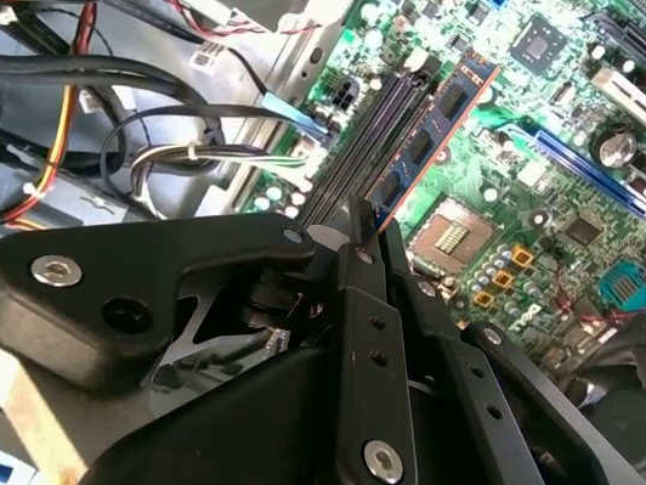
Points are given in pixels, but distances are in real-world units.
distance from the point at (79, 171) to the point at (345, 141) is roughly 13.4cm
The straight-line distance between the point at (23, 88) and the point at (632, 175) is 33.7cm.
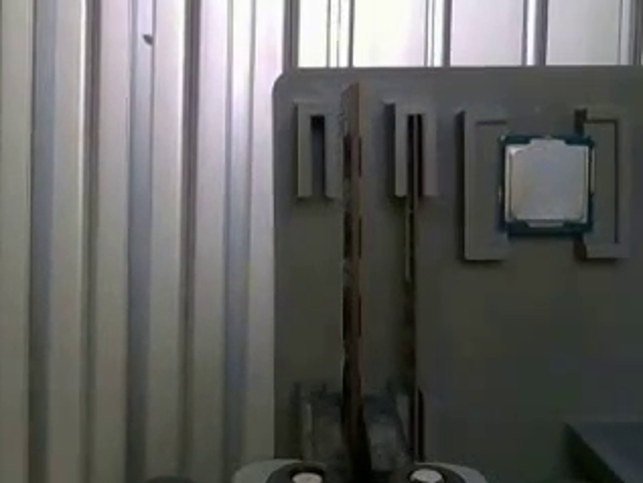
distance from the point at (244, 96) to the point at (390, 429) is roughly 19.9cm
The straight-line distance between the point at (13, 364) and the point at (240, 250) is 10.3cm.
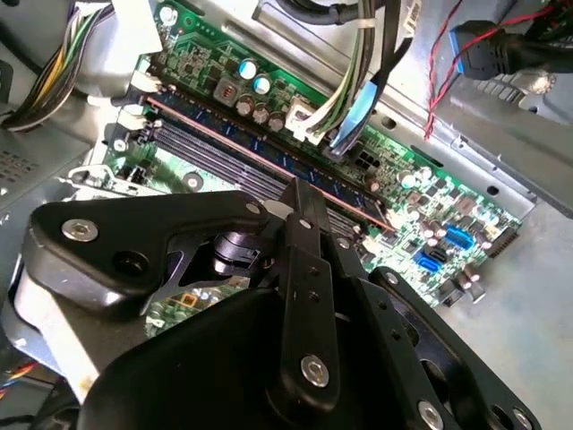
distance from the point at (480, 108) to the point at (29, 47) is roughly 22.3cm
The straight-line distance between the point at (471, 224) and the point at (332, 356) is 19.2cm.
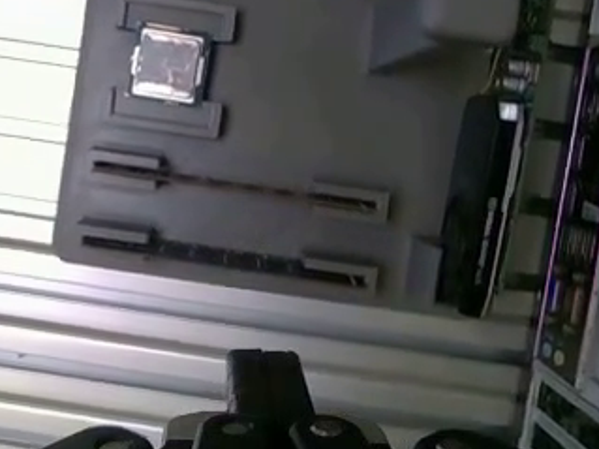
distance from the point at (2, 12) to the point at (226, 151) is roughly 13.4cm
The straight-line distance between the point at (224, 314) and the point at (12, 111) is 14.9cm.
